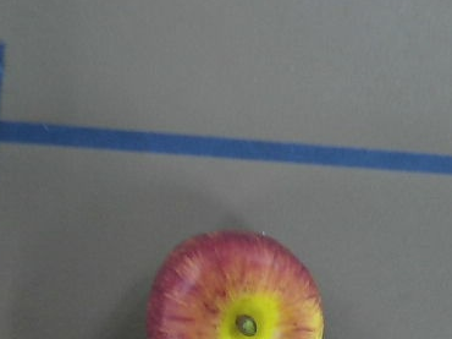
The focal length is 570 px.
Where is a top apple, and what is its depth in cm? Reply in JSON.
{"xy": [236, 321], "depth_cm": 20.4}
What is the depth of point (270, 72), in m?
0.272
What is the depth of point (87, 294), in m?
0.253
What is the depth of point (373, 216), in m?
0.272
